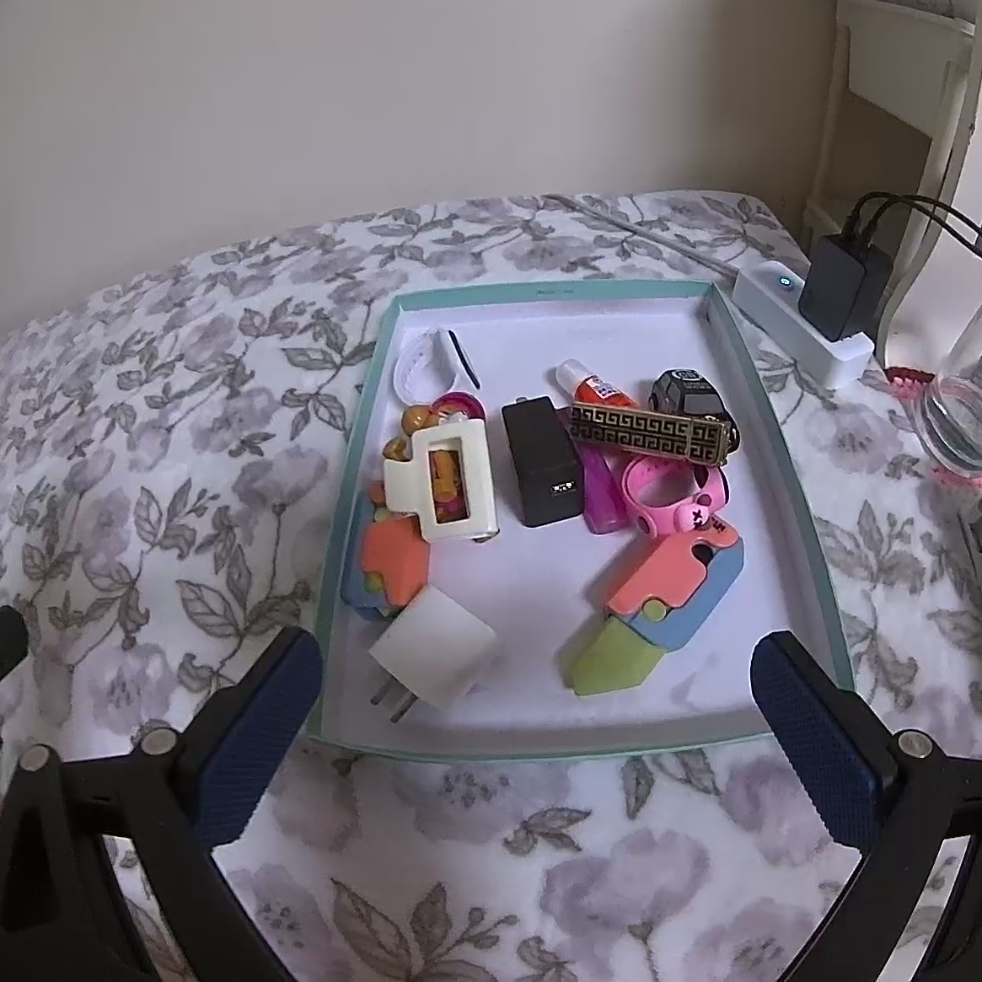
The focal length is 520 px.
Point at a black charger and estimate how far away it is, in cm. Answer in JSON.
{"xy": [542, 462], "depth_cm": 23.2}
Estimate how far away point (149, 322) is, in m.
0.426
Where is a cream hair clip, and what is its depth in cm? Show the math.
Location: (452, 485)
Edge pixels: (431, 426), (444, 540)
Size in pixels = √((444 - 431)² + (540 - 426)²) = 115 px
Physical size ≈ 5.0 cm
Depth = focal length × physical size / size in pixels = 520 × 5.0 / 115 = 22.6 cm
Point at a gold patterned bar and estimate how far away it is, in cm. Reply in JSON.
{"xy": [654, 434], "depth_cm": 23.7}
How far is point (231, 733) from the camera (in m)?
0.067
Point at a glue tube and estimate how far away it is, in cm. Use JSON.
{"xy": [591, 388], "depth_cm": 28.6}
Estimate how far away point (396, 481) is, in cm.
22.4
